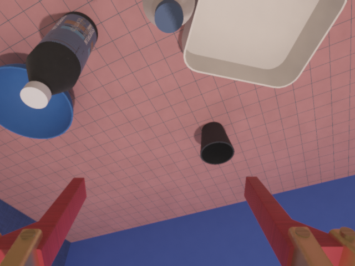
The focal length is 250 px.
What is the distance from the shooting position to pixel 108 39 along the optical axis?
17.66 inches

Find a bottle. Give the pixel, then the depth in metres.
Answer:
(59, 59), 0.312 metres

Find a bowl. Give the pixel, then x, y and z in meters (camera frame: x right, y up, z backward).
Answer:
(17, 113), at (-0.336, 0.040, -0.518)

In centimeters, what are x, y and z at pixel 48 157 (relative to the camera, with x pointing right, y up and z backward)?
(-33.9, -6.5, -65.2)

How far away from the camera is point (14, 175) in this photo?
0.699 m

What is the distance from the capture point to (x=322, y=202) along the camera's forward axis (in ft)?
2.365

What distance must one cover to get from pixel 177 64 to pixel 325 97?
0.326 meters

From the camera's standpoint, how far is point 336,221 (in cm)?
67.7

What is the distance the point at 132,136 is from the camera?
61.2 cm

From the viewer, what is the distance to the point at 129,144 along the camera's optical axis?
629 millimetres

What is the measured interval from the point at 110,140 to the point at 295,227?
570 millimetres

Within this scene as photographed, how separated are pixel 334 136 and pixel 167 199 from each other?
48.7cm

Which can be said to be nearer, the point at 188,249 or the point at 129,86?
the point at 129,86

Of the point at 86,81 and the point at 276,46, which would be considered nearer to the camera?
the point at 276,46

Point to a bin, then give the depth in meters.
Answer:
(256,38), 0.456 meters

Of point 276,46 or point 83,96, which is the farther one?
point 83,96

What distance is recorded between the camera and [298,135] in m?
0.628

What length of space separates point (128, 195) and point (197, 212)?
0.795 feet

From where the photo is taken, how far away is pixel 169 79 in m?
0.509

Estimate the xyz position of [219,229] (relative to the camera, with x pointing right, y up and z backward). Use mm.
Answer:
(127, -295, -785)

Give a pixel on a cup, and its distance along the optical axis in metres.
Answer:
[217, 149], 0.595 metres
